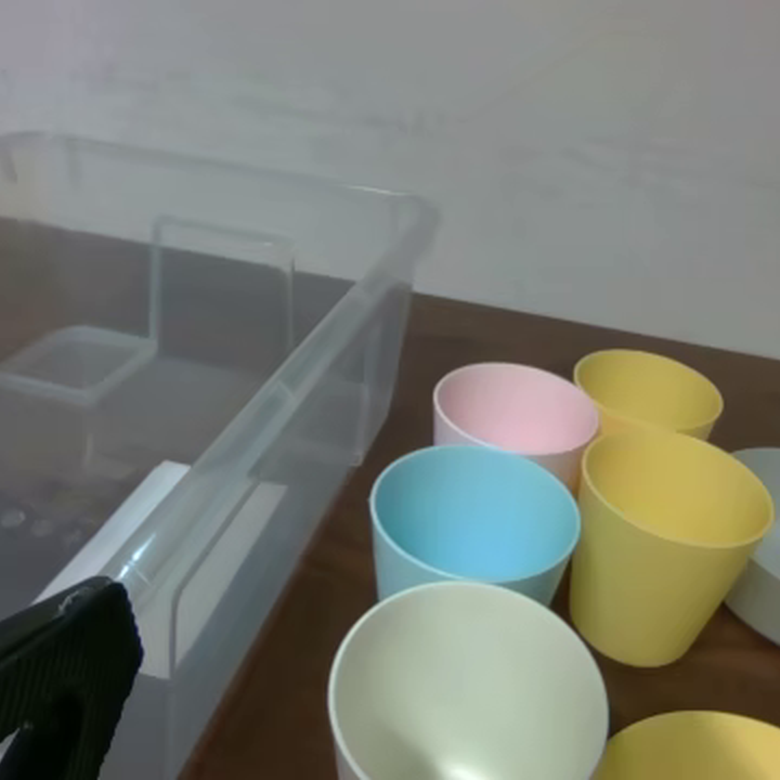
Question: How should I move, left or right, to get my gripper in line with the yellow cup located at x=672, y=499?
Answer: right

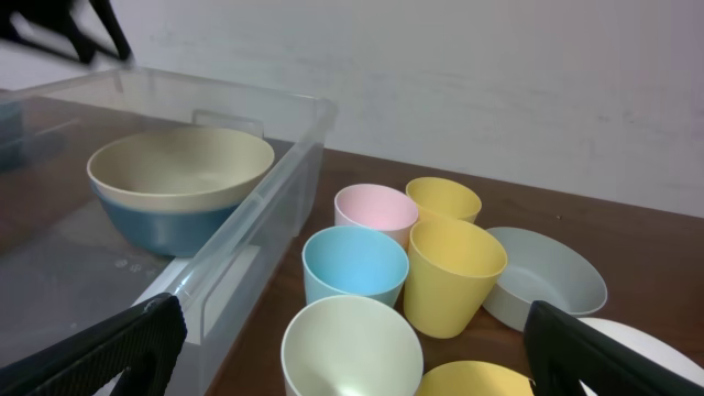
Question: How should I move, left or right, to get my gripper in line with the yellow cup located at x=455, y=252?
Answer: right

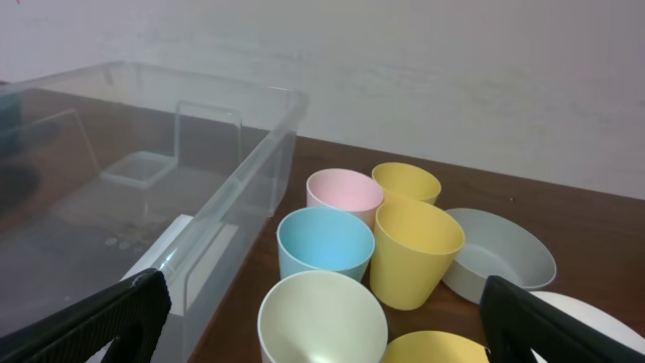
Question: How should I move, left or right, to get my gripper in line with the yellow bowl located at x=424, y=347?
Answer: right

